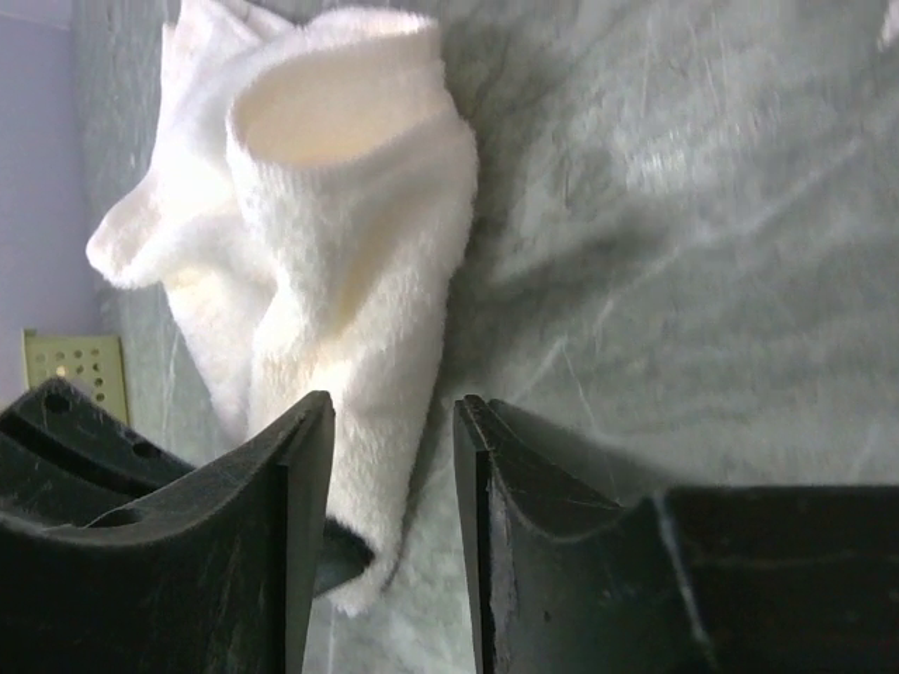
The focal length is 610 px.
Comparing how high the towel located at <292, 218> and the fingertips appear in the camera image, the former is higher.
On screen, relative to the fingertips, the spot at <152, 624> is lower.
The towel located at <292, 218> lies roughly 5 cm from the fingertips.
